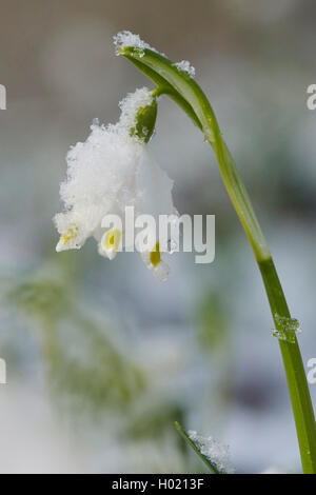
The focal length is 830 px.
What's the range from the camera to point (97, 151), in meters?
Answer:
0.150 meters
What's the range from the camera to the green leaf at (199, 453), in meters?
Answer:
0.148 meters
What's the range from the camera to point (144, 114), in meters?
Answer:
0.148 meters
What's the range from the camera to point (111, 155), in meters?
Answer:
0.149 meters
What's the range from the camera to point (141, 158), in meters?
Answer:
0.149 meters
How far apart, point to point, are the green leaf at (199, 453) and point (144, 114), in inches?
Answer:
2.4 inches
